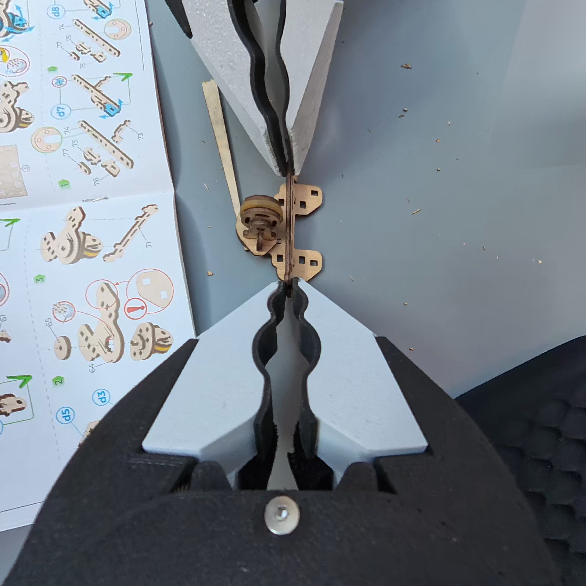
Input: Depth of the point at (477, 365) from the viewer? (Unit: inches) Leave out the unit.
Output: 6.6
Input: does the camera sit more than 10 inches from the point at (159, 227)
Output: no
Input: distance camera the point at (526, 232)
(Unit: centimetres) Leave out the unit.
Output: 18.6
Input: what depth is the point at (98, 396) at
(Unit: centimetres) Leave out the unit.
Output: 13.9
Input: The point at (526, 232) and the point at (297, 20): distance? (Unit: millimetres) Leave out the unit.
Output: 171
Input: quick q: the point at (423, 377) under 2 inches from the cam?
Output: no
